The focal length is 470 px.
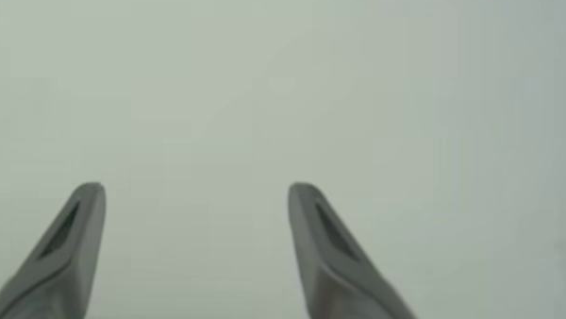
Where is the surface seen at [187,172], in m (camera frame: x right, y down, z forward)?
(-0.128, 0.017, 0.613)

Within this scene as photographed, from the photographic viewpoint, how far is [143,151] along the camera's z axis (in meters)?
0.61

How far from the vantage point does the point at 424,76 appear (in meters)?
0.61

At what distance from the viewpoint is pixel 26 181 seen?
60.4 cm

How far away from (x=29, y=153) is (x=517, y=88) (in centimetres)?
63.5

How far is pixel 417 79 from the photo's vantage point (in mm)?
610

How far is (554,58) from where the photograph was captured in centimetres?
61.6

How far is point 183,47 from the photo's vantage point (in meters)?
0.59

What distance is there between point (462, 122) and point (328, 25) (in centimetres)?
20.4

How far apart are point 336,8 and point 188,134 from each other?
0.786 feet

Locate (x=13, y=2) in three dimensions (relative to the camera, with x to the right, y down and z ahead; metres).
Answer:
(-0.356, -0.212, 0.566)

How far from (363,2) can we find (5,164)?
1.721 feet

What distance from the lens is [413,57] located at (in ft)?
1.99

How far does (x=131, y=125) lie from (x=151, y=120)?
29mm

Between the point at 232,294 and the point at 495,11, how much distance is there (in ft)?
1.58

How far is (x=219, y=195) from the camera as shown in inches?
24.43

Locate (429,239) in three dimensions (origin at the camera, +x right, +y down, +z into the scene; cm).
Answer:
(18.6, 10.4, 64.4)

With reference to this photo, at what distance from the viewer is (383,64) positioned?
60.4 cm
